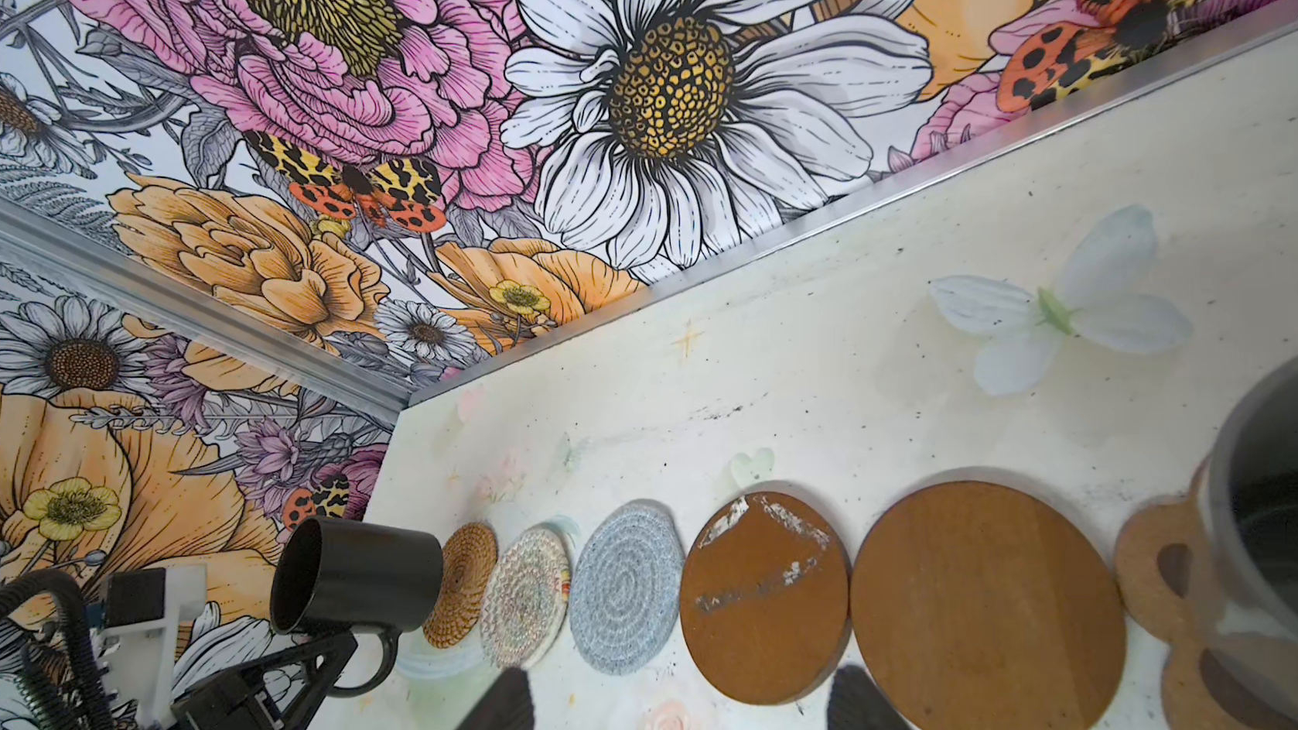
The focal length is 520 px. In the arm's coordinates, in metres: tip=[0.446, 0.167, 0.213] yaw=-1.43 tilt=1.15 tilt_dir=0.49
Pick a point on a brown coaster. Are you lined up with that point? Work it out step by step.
Brown coaster: at (990, 627)
Going straight down, the gripper lands at: (943, 723)
Error right in the picture ≈ 0.029 m
Error up in the picture ≈ 0.033 m
Picture right, in the arm's axes = (cos(yaw), sin(yaw)) = (cos(-1.43), sin(-1.43)) = (0.140, -0.990)
Picture up, in the arm's axes = (-sin(yaw), cos(yaw)) = (0.990, 0.140)
Move = error right × picture right + error up × picture up = 0.029 × (0.140, -0.990) + 0.033 × (0.990, 0.140) = (0.037, -0.024) m
Target = tip + move = (0.446, 0.167) + (0.037, -0.024) = (0.483, 0.143) m
Length of the move = √(0.037² + (-0.024)²) = 0.044 m
Lined up (within 0.02 m)? 0.044 ≥ 0.02, so no
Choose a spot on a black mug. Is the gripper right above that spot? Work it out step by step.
Black mug: at (356, 572)
Going straight down, the gripper lands at: (943, 723)
Error right in the picture ≈ -0.363 m
Error up in the picture ≈ 0.100 m
Picture right, in the arm's axes = (cos(yaw), sin(yaw)) = (cos(-1.43), sin(-1.43)) = (0.140, -0.990)
Picture up, in the arm's axes = (-sin(yaw), cos(yaw)) = (0.990, 0.140)
Move = error right × picture right + error up × picture up = -0.363 × (0.140, -0.990) + 0.100 × (0.990, 0.140) = (0.048, 0.373) m
Target = tip + move = (0.446, 0.167) + (0.048, 0.373) = (0.494, 0.540) m
Length of the move = √(0.048² + 0.373²) = 0.376 m
Lined up (within 0.02 m)? 0.376 ≥ 0.02, so no
